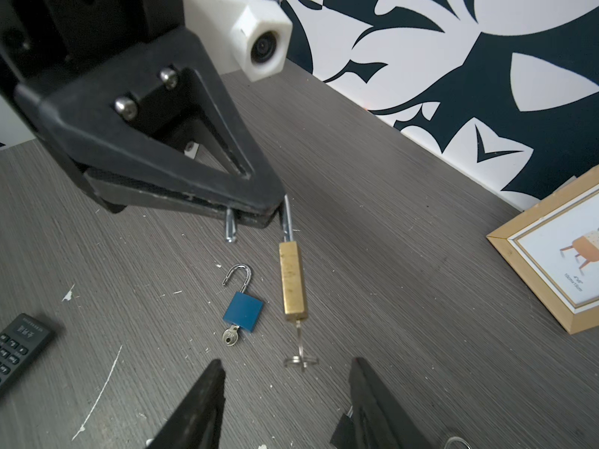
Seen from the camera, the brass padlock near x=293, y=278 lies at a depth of 0.098 m.
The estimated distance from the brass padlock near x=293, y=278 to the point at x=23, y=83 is 0.109 m.
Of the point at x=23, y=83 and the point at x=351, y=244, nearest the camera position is the point at x=23, y=83.
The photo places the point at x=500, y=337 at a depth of 0.325 m.
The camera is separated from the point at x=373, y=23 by 0.520 m.
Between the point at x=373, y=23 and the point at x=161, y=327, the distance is 0.628 m.
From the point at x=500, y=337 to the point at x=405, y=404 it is 0.156 m.
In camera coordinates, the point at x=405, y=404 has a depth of 0.272 m.
